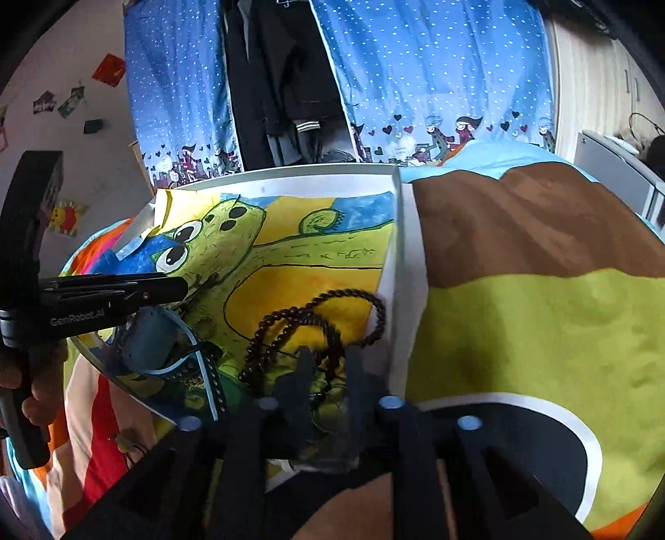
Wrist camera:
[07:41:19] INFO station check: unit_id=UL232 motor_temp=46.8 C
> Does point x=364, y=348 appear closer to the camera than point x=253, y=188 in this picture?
Yep.
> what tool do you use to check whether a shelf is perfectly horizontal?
a spirit level
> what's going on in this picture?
a gripper is held over a bed with a colorful blanket, where a box lined with a cartoonish green and yellow picture holds a dark beaded string and some other small things.
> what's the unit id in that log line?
UL232
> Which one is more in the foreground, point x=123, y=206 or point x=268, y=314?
Going with point x=268, y=314.
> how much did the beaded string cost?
can't tell from a photo
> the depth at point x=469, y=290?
15.9 centimetres, roughly.
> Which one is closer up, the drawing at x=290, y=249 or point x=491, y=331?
Point x=491, y=331 is closer to the camera.
